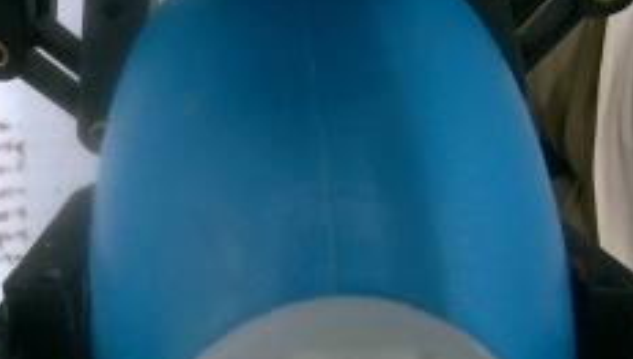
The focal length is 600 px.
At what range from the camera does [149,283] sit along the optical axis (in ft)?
0.23

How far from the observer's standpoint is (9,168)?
0.28m

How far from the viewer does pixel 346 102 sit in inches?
2.89

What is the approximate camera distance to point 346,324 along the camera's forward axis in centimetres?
6.1

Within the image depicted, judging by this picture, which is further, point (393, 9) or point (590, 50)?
point (590, 50)

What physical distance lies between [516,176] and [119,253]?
0.165 ft

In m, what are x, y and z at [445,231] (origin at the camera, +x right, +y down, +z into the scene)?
(0.014, 0.006, 0.070)

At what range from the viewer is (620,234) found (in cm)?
37.8

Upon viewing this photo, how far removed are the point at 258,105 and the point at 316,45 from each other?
11 mm

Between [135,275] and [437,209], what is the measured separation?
0.119 ft

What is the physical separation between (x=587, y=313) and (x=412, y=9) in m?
0.04

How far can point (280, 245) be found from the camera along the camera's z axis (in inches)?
2.67

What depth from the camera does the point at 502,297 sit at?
0.07 meters

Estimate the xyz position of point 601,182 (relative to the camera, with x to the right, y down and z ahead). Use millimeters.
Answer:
(168, 2, 380)

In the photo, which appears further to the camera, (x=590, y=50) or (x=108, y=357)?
(x=590, y=50)

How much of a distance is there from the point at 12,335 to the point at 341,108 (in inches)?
1.97

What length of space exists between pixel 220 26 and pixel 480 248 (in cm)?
4.2

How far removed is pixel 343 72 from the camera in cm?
7.5

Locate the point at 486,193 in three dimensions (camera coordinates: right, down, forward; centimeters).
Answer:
(2.0, 0.2, 7.4)

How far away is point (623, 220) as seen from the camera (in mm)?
378

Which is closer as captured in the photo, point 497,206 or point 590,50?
point 497,206
